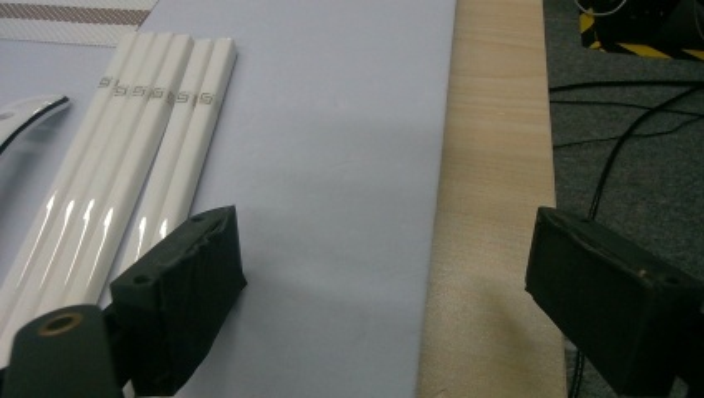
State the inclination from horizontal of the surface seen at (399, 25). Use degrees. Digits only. 0
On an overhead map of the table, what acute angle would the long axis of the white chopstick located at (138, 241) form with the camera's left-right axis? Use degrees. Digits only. 88
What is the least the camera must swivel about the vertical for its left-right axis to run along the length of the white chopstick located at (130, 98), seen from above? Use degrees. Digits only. 90
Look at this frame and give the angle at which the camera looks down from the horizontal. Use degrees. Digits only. 60
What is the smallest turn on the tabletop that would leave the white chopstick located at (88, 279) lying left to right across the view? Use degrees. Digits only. 86
